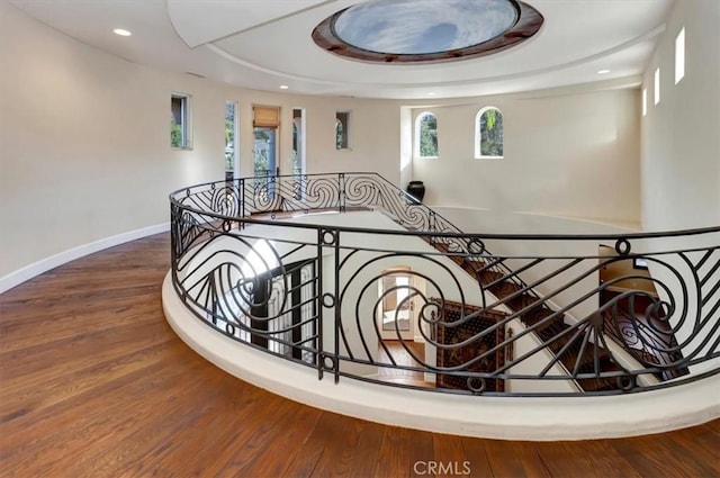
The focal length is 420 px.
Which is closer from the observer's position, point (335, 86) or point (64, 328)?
point (64, 328)

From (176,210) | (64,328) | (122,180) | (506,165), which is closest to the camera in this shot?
(64,328)

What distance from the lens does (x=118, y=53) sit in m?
6.16

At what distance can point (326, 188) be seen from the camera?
424 inches

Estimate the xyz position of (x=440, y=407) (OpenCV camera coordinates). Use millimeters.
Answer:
(390, 819, 2041)

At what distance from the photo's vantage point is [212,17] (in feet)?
15.1

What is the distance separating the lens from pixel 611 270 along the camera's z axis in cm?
1070

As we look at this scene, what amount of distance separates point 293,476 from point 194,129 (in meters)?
7.75

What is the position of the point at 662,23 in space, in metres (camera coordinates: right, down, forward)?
(3.68, -2.63, 5.12)

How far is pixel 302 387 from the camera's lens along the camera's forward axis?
227 centimetres

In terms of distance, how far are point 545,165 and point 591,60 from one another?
10.4ft

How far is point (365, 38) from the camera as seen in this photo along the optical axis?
636 cm

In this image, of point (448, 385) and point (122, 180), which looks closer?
point (122, 180)

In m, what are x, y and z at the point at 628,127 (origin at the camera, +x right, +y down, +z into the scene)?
(5.51, -2.29, 8.63)

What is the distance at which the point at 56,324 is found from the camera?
10.9 ft

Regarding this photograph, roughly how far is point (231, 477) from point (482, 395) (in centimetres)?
122

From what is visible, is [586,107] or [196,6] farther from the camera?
[586,107]

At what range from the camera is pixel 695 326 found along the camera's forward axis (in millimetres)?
2162

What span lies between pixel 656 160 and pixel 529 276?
439 centimetres

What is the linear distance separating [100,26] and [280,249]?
3.87 m

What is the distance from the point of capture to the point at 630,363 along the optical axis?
6.86m

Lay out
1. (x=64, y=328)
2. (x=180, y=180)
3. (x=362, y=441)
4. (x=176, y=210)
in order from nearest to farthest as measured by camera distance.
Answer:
1. (x=362, y=441)
2. (x=64, y=328)
3. (x=176, y=210)
4. (x=180, y=180)

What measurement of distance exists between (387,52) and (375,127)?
3922 millimetres
